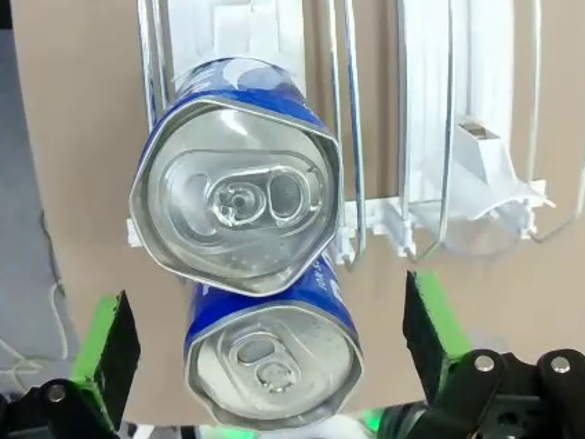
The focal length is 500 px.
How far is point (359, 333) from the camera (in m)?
0.30
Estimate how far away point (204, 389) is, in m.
0.14
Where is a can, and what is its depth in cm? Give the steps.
Position in the image: (236, 192)
Endpoints: (146, 145), (341, 206)
Size in the image = √((341 - 146)² + (206 - 145)²) = 204 px
Actual size ≈ 5.0 cm
Depth = focal length × actual size / size in the image = 500 × 5.0 / 204 = 12.3 cm
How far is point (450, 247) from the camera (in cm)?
28.6
